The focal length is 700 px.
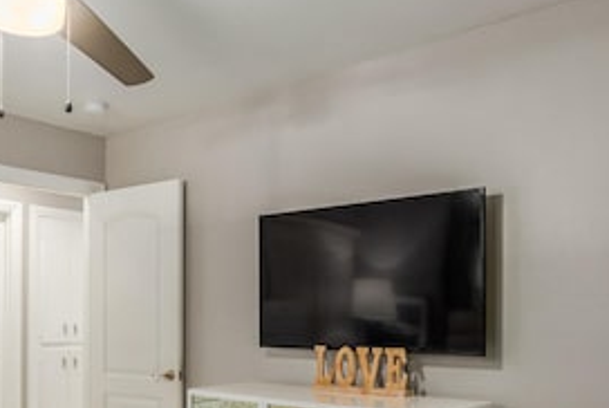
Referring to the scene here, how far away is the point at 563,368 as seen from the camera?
8.87 ft

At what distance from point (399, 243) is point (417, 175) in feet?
1.03

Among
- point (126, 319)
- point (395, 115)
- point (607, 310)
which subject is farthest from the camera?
point (126, 319)

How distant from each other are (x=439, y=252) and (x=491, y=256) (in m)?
0.20

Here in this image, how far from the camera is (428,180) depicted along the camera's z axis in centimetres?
312

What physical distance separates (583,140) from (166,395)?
7.68 ft

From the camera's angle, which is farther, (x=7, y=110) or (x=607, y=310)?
(x=7, y=110)

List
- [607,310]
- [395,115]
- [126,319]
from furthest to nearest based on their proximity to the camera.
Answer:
[126,319] > [395,115] > [607,310]

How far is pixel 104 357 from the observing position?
396 cm

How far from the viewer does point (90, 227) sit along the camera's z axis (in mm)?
4144

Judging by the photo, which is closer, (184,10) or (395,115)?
(184,10)

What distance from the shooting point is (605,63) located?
9.13 ft

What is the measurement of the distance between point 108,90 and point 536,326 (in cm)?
228

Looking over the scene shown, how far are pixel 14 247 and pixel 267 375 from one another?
2397mm

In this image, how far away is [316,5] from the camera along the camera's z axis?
278cm

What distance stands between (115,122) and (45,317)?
169cm

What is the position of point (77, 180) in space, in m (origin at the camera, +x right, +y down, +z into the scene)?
(-1.40, -0.14, 4.18)

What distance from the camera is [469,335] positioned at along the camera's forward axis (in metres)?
2.82

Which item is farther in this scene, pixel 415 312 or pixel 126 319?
pixel 126 319

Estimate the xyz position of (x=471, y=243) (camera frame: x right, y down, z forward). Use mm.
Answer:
(631, 167, 2850)

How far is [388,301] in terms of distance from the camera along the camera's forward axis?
3029mm

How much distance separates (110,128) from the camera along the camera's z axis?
427 centimetres

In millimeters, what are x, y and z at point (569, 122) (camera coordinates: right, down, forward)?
(954, -279, 2828)
